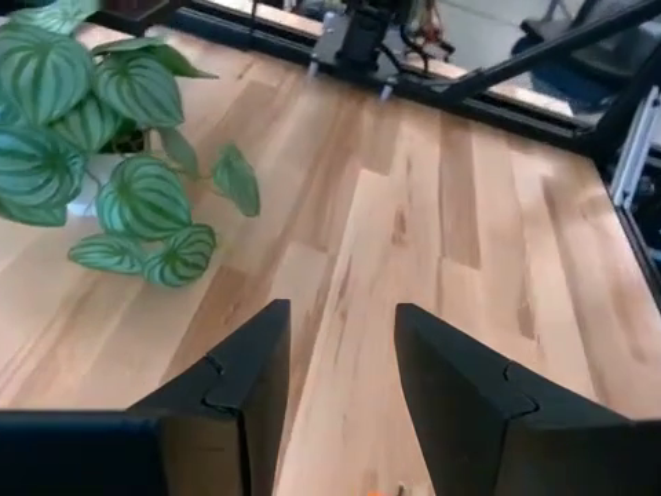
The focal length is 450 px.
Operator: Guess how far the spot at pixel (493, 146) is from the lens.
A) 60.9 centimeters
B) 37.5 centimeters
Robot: A)
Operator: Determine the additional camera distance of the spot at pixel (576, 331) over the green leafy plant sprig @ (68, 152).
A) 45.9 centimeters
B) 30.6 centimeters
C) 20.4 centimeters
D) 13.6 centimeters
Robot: D)
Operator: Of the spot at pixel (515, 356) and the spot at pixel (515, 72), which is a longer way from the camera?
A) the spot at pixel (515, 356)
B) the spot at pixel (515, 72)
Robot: B)
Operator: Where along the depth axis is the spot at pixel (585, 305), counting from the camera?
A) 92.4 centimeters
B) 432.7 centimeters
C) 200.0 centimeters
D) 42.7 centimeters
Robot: D)
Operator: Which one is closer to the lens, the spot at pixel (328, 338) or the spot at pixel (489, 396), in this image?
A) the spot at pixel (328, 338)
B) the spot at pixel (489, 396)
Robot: B)
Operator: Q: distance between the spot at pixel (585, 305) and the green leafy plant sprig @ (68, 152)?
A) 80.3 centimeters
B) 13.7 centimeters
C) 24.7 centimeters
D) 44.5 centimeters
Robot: D)
